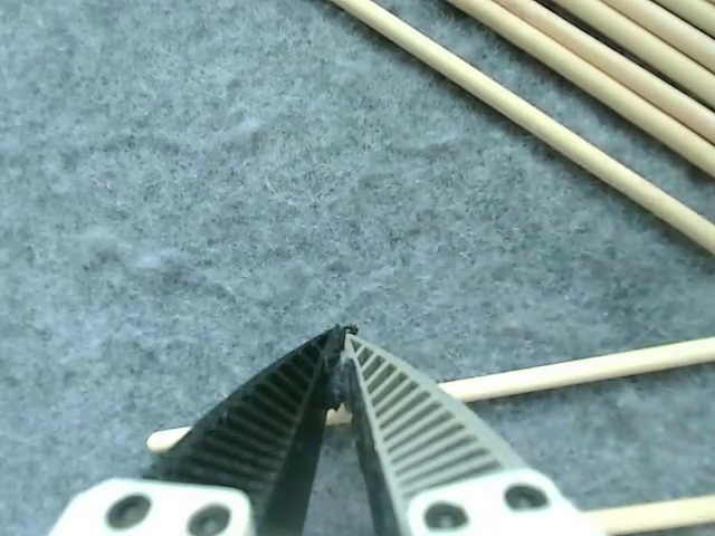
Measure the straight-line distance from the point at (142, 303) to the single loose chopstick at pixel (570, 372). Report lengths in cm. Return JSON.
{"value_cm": 11.3}

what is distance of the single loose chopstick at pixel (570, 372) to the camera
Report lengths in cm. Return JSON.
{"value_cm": 12.3}

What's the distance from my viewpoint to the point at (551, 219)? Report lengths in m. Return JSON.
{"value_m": 0.131}

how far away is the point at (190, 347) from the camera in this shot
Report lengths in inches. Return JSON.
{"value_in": 5.4}

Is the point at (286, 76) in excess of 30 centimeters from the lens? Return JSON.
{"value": false}

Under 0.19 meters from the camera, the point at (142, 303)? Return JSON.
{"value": true}

